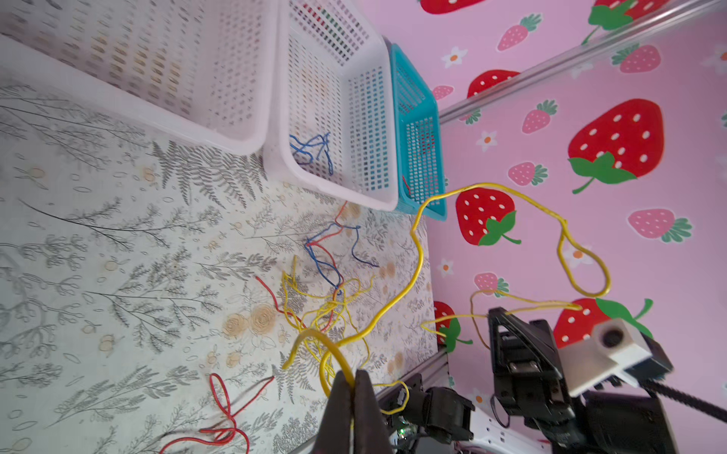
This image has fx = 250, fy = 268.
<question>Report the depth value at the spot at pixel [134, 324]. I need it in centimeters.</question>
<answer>25.5cm</answer>
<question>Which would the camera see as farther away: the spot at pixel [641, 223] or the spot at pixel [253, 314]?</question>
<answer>The spot at pixel [641, 223]</answer>
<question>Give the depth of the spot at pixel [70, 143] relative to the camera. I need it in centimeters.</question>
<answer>23.6cm</answer>
